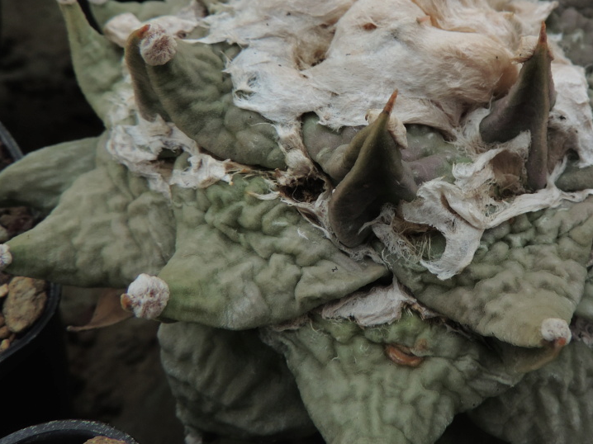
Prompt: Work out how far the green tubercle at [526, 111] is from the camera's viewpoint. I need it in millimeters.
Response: Approx. 162 mm.

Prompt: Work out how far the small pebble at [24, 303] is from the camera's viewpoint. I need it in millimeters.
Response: Approx. 192 mm.

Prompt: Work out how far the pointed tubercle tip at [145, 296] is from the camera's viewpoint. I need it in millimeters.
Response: Approx. 148 mm.

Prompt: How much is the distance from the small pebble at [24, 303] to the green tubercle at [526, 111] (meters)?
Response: Approx. 0.102 m.

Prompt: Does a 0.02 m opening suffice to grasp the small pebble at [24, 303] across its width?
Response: Yes.

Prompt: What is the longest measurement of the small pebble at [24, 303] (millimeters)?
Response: Approx. 11 mm.

